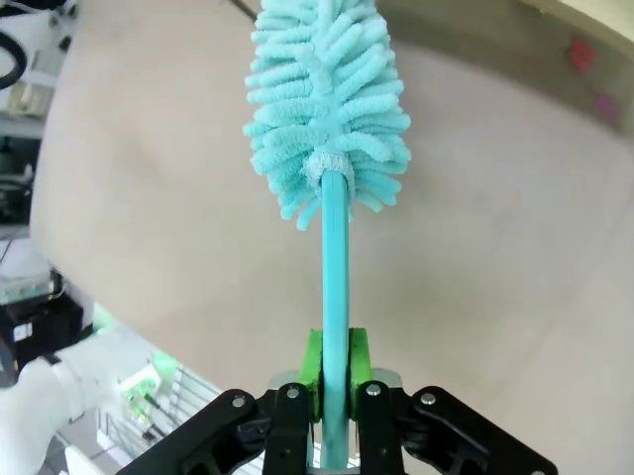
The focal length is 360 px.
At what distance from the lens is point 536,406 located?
11.05 inches

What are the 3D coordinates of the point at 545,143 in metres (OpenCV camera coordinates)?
(0.200, -0.088, 0.257)

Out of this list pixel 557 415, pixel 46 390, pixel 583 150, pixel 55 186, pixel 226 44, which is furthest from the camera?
pixel 55 186

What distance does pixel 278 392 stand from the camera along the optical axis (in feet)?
0.341

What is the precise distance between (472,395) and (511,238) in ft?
0.503

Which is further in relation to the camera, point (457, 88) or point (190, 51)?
point (190, 51)

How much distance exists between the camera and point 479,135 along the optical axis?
0.906 feet

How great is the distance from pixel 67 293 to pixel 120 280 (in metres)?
1.883

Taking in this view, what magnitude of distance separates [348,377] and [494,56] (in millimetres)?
299

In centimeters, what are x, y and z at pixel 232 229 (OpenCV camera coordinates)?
(-8.6, -1.7, 36.2)

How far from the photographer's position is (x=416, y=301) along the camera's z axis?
311 millimetres

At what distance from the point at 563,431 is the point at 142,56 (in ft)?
2.174

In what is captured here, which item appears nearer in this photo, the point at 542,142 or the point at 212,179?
the point at 542,142

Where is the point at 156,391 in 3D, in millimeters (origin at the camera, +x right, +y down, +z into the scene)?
(-298, 273, 583)

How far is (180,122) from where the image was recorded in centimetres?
37.0

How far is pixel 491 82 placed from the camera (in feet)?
0.873

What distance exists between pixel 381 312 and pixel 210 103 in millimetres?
280

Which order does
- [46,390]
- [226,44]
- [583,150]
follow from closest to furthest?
[583,150] → [226,44] → [46,390]

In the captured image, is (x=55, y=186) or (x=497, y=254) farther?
(x=55, y=186)

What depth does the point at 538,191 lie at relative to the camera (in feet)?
0.869

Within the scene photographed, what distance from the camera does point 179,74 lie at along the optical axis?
36.4 cm

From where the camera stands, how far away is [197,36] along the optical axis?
0.352 meters

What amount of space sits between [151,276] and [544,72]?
47.9 centimetres
